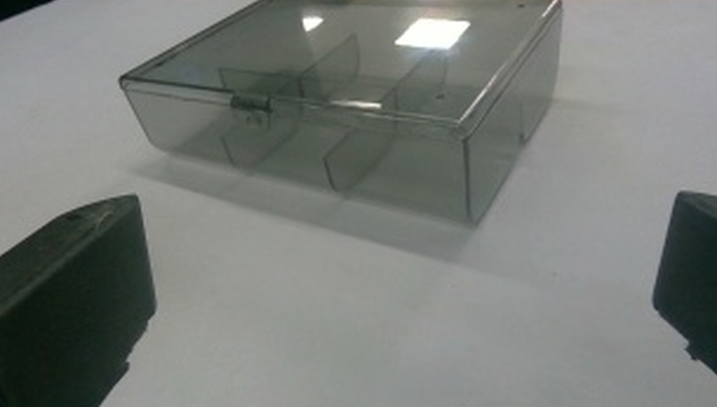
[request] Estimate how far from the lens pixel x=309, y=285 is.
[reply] Somewhere near 187 mm.
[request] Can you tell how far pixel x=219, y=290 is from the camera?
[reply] Depth: 193 mm.
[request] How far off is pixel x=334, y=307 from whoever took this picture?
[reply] That's 177 mm.
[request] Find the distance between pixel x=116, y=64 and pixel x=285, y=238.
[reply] Roughly 303 mm in a straight line.
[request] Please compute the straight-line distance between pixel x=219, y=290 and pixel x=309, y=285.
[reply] 35 mm or so.
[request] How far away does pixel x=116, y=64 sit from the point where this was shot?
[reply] I'd say 426 mm.
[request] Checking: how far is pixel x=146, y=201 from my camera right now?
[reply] Depth: 252 mm.
